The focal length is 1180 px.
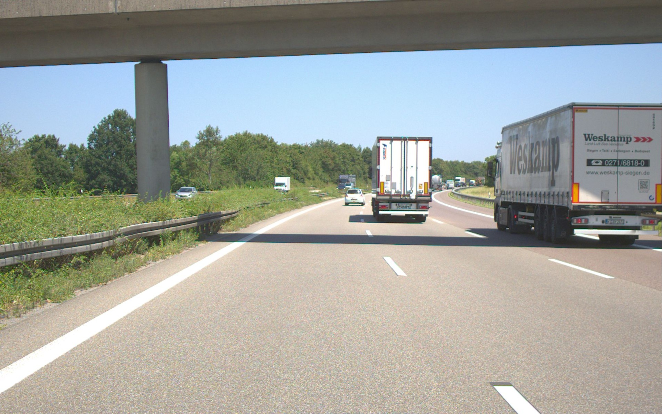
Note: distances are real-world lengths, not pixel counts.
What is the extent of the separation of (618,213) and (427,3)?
7.89 meters

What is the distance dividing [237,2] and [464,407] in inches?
1003

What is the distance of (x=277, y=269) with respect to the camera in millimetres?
22268

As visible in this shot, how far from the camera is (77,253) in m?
19.8

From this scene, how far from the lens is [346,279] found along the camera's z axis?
19739mm

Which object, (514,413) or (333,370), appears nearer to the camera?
(514,413)

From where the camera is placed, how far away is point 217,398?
8.65 metres

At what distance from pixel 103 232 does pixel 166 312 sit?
271 inches

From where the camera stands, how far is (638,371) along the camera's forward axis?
33.4 ft

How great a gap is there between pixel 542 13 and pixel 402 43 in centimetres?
404

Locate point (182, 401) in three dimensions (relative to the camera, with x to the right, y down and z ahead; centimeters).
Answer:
(-104, 140, 843)

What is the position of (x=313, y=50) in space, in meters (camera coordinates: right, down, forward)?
(-0.45, -4.53, 35.36)

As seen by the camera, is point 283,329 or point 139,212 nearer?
point 283,329

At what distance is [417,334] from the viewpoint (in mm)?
12492

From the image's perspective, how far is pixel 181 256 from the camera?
84.3 ft

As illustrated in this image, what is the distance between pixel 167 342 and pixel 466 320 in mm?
3898

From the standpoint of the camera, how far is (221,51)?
35047mm

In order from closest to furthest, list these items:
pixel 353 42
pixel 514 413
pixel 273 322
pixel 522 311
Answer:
pixel 514 413, pixel 273 322, pixel 522 311, pixel 353 42

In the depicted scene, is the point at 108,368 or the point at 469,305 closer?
the point at 108,368

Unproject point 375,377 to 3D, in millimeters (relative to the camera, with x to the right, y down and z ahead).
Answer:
(381, 1415, 9613)

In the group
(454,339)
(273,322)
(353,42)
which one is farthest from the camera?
(353,42)

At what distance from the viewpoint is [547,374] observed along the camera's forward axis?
9.90 meters

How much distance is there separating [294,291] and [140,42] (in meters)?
19.4
